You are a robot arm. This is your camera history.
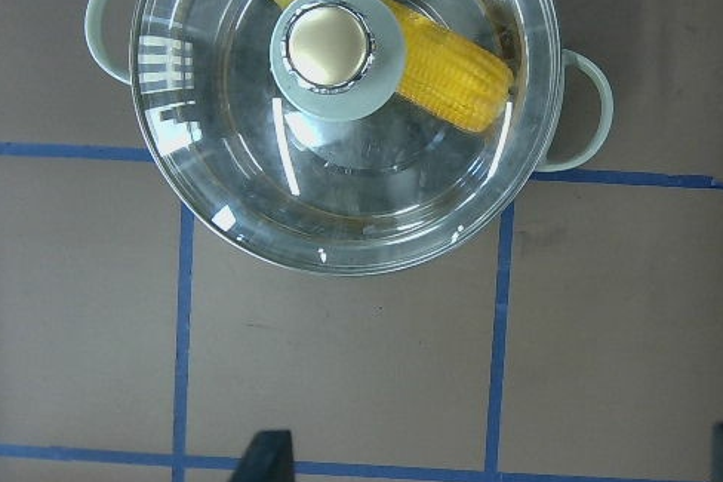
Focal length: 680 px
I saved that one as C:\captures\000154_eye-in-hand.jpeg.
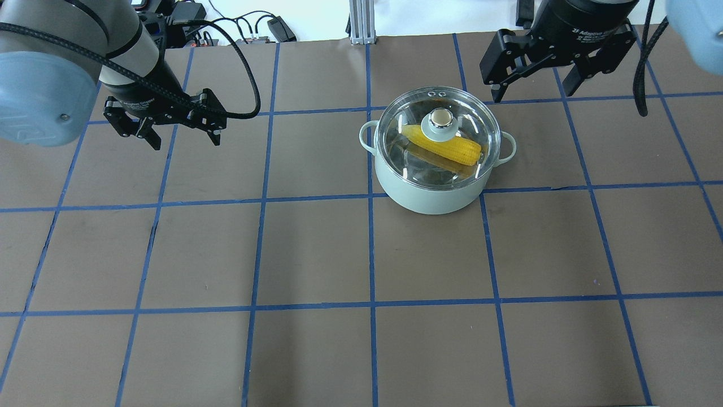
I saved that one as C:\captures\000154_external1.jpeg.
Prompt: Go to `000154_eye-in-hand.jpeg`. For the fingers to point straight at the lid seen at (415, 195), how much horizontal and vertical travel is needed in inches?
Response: That's 1.3in left and 1.1in up.

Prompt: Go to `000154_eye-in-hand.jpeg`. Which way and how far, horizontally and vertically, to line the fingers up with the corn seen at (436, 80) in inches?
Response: 0.8in left and 3.9in up in the gripper frame.

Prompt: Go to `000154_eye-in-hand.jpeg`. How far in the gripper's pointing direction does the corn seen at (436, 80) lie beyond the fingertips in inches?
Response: 10.7in in the pointing direction.

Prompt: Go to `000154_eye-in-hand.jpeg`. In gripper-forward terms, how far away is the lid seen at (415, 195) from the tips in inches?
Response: Looks like 11.2in.

